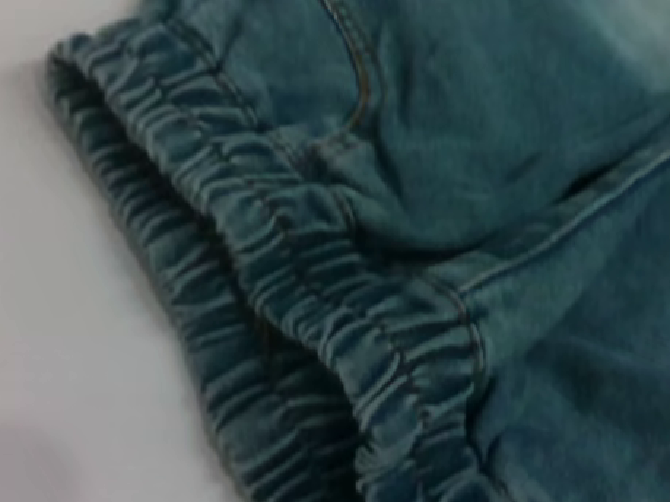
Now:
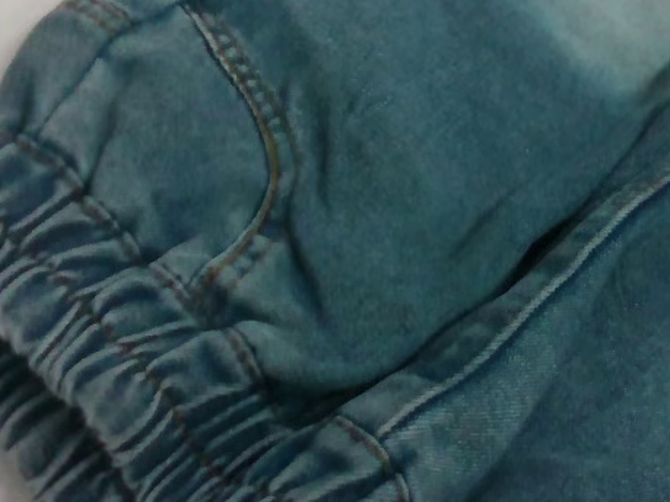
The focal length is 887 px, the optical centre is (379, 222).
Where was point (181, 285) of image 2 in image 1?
[291, 150]
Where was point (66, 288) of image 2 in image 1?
[201, 133]
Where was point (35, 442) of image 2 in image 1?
[169, 243]
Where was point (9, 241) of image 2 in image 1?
[159, 90]
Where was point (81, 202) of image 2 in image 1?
[214, 76]
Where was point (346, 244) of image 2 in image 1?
[422, 152]
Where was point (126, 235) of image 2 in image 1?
[247, 107]
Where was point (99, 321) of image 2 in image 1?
[227, 160]
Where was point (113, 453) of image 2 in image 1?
[235, 254]
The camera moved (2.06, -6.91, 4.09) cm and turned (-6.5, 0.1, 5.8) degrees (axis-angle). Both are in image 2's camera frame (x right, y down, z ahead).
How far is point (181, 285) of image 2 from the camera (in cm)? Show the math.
Same point in image 1: (291, 150)
Lens distortion: small
Corrected for the turn = (291, 150) rotated by (6.5, -0.1, -5.8) degrees = (276, 57)
Disparity in y = 57 − 285 = -228 px
Pixels from centre = 57 − 222 = -165 px
Depth = (focal length × move down − pixels from centre × move ahead) / disparity = (887 × (-6.91) − (-165) × 4.09) / (-228) = (-6129.17 − (-674.85)) / (-228) = -5454.32 / (-228) = 23.9 cm
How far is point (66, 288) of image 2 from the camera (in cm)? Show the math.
Same point in image 1: (201, 133)
Lens distortion: small
Corrected for the turn = (201, 133) rotated by (6.5, -0.1, -5.8) degrees = (183, 49)
Disparity in y = 49 − 288 = -239 px
Pixels from centre = 49 − 222 = -173 px
Depth = (focal length × move down − pixels from centre × move ahead) / disparity = (887 × (-6.91) − (-173) × 4.09) / (-239) = (-6129.17 − (-707.57)) / (-239) = -5421.6 / (-239) = 22.7 cm
